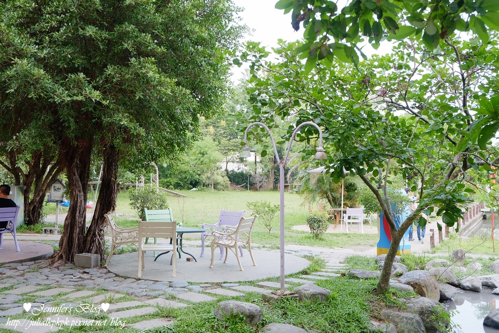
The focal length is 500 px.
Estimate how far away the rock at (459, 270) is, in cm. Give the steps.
Endpoints: (452, 269), (466, 270)
True size ≈ 31.1 cm
Size in pixels = √((466 - 452)² + (270 - 269)²) = 14 px
Distance from the camera = focal length × true size / size in pixels = 500 × 31.1 / 14 = 1110.7 cm
